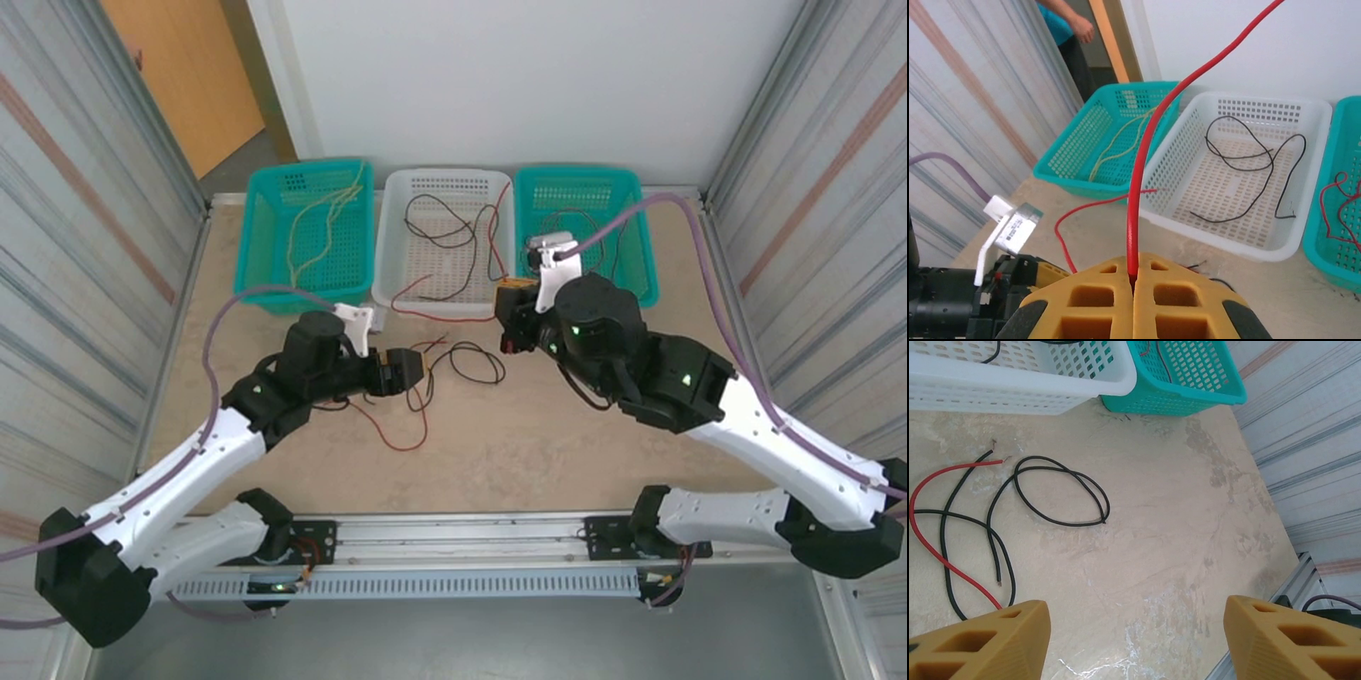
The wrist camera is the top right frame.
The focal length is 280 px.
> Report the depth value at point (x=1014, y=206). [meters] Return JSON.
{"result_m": 0.267}
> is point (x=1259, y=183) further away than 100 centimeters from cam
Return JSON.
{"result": false}
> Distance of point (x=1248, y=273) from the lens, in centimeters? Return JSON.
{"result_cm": 44.3}
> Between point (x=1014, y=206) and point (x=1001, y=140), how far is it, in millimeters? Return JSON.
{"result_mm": 575}
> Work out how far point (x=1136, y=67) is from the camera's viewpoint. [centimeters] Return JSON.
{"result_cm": 82.6}
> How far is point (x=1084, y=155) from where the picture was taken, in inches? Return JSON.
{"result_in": 28.7}
